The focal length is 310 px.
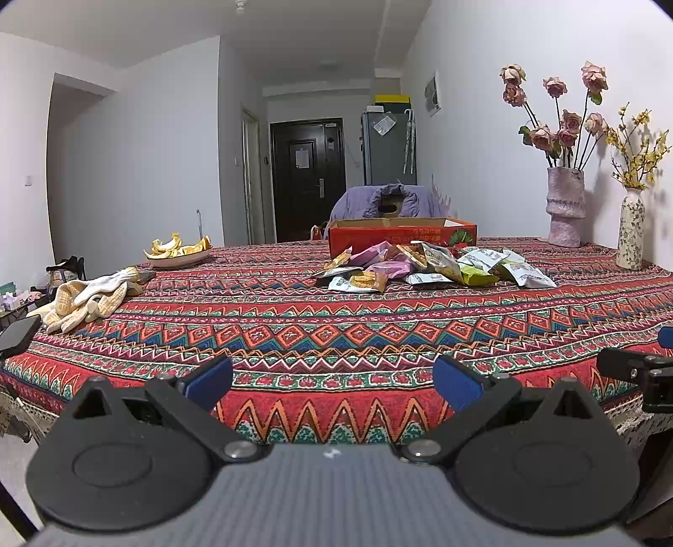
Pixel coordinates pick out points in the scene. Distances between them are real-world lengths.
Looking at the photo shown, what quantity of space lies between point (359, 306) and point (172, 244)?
1.892 feet

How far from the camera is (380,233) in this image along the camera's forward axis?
0.651 m

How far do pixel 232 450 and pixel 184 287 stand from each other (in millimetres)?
538

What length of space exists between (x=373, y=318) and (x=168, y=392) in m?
0.299

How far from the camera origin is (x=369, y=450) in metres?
0.059

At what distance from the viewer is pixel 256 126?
161.65 inches

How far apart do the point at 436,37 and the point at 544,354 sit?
264.6 centimetres

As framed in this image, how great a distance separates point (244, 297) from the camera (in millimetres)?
455

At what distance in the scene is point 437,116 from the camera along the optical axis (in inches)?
89.06

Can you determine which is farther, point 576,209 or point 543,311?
point 576,209

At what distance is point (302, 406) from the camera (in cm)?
20.7

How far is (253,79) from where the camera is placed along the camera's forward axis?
369.1 cm

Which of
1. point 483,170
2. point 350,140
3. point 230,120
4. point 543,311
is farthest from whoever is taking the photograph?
point 350,140

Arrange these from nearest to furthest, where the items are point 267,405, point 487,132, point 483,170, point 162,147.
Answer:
point 267,405 < point 487,132 < point 483,170 < point 162,147

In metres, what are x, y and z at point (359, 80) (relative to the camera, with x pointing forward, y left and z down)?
(4.086, -0.381, -3.036)

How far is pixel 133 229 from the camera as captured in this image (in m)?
2.924

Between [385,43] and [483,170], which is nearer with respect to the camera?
[483,170]

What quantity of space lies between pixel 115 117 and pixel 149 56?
803 millimetres

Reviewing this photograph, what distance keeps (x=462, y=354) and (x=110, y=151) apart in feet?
12.759

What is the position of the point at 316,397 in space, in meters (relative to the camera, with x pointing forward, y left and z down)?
(0.213, 0.013, 0.084)

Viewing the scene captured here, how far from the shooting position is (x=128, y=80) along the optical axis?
2454mm

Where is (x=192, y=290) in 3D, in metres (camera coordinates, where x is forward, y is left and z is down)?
(0.501, 0.243, 0.018)
